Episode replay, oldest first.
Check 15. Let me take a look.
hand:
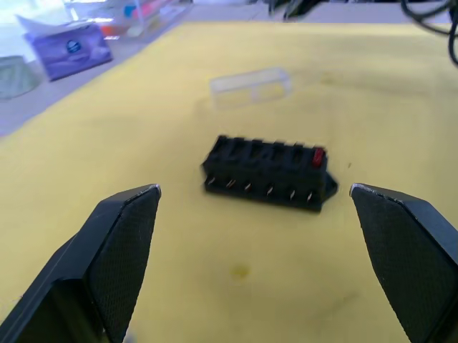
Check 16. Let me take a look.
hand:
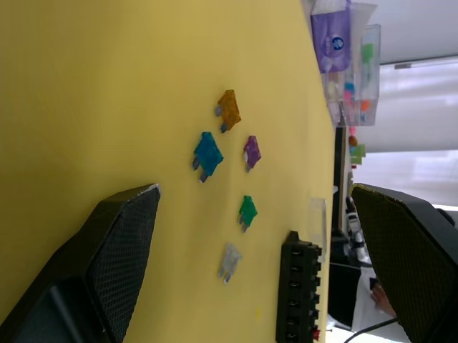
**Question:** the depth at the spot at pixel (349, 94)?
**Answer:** 64.5 cm

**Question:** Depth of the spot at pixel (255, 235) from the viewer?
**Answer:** 20.0 cm

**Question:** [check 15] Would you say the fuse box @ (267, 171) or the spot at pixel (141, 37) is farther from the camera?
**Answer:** The spot at pixel (141, 37)

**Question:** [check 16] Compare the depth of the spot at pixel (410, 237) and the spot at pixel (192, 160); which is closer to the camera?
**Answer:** The spot at pixel (410, 237)

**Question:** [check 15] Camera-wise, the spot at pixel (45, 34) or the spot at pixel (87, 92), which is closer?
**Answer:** The spot at pixel (87, 92)

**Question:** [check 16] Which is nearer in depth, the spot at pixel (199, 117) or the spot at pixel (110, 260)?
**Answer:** The spot at pixel (110, 260)

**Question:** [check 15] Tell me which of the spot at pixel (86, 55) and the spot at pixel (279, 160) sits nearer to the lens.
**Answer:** The spot at pixel (279, 160)

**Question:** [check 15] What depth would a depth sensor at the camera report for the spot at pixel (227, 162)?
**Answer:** 21.6 cm

